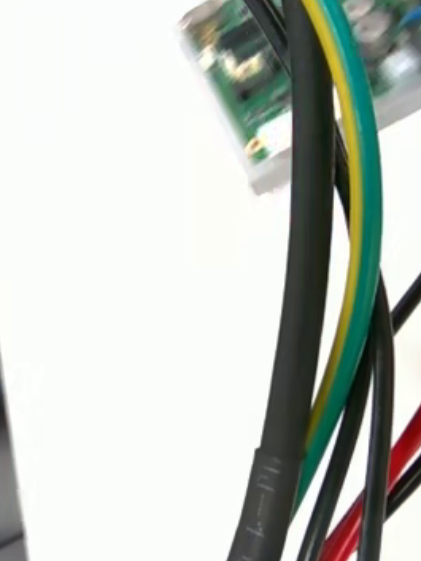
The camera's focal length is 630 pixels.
viewer distance to point (16, 229) ... 62.4 cm
viewer distance to point (229, 323) ... 48.4 cm
viewer distance to point (220, 433) ... 44.6 cm
viewer distance to point (242, 358) ... 46.6 cm
viewer distance to point (5, 515) ... 136.0 cm
viewer distance to point (45, 504) ... 47.0 cm
sensor-to-point (193, 62) distance ... 42.0 cm
point (242, 358) ↔ point (16, 229) distance ... 29.2 cm
